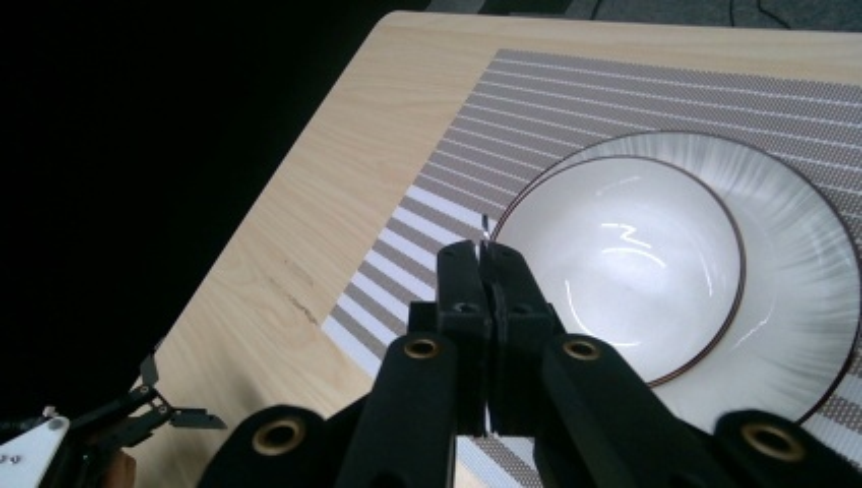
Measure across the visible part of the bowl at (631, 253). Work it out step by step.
Real size ≈ 10.9 cm
Edge pixels: (555, 176), (714, 335)
Size in pixels = √((714 − 555)² + (335 − 176)²) = 225 px
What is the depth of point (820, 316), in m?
0.198
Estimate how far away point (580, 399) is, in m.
0.060
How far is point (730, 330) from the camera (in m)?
0.221
